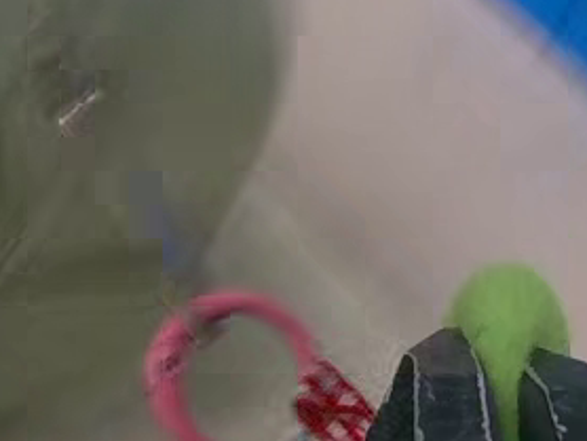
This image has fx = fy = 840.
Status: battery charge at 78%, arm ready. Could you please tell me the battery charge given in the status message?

78%

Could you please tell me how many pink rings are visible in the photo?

There is one pink ring.

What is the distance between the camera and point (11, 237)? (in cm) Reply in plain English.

Seen from the camera, point (11, 237) lies at a depth of 15 cm.

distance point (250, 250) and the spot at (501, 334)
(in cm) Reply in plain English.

Measured in 3D, the distance from point (250, 250) to the spot at (501, 334) is 17 cm.

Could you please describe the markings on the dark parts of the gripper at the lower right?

Thin, pale lines

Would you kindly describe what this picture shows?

A blurry close-up shows a pink ring beside a red patterned item on a pale surface, with a large greenish-grey shape on the left and a green and dark gripper at the lower right.

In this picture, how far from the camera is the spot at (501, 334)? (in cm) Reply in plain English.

The distance from the camera to the spot at (501, 334) comes out to 9 cm.

